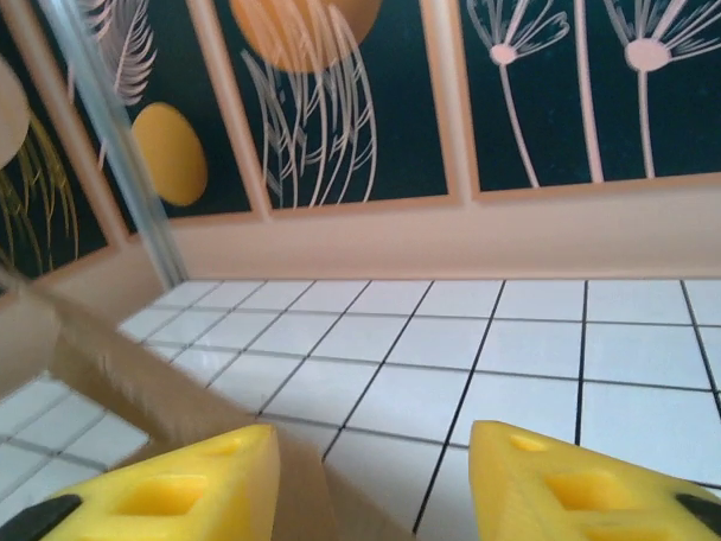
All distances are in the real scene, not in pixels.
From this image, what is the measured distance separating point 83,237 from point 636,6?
0.85 metres

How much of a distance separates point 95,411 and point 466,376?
1.423 ft

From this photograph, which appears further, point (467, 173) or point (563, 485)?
point (467, 173)

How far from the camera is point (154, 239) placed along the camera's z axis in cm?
90.4

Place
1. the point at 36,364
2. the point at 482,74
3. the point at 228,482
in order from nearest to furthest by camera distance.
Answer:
the point at 228,482
the point at 482,74
the point at 36,364

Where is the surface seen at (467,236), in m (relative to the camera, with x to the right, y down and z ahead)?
(0.152, -0.048, 0.663)

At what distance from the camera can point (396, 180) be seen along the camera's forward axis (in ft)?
2.21

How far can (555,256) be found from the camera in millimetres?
621

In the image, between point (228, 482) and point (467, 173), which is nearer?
point (228, 482)

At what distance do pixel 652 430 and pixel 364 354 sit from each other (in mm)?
288

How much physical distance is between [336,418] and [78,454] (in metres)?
0.28

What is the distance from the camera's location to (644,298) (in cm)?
51.8

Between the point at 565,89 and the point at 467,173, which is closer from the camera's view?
the point at 565,89

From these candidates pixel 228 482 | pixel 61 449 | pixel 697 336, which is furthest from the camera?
pixel 61 449

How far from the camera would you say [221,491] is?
0.214 feet

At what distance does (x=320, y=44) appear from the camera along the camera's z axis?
2.084ft

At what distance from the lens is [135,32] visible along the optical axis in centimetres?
75.1

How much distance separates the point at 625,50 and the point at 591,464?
22.11 inches

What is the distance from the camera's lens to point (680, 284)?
526 mm

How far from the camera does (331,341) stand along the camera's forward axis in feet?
1.91

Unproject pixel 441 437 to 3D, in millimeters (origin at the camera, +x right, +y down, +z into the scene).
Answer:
(69, 142, 396)

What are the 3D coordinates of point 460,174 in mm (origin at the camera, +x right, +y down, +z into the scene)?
(135, -128, 631)

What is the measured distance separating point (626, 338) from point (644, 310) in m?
0.06
